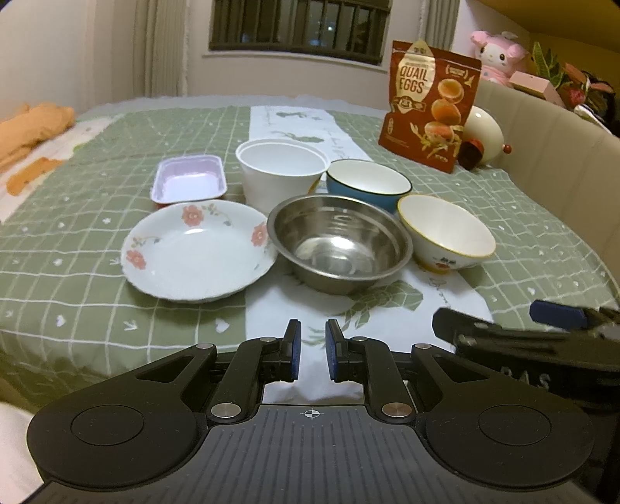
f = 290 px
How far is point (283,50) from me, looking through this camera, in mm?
The camera is 1910 millimetres from point (283,50).
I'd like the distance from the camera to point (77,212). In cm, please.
Maybe 38.1 centimetres.
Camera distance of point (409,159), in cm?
77.6 centimetres from the camera.
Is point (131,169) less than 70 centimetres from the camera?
yes
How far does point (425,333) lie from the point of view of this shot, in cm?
Roughly 29.2 centimetres from the viewpoint.
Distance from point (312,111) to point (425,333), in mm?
Just about 1008 millimetres.
